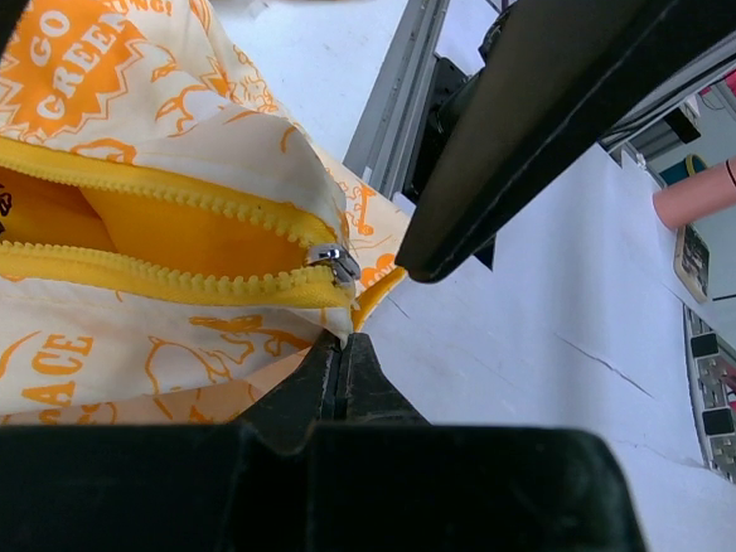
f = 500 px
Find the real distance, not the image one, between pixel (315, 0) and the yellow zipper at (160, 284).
37.8cm.

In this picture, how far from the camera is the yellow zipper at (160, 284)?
12.8cm.

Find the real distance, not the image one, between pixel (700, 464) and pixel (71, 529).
69.7cm.

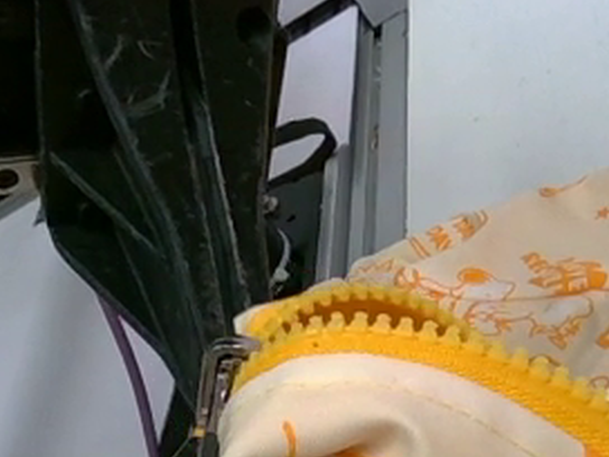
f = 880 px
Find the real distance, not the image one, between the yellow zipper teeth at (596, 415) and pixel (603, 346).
18.5cm.

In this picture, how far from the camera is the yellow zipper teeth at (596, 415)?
13.2cm.

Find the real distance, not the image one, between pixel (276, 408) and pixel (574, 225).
31.4cm.

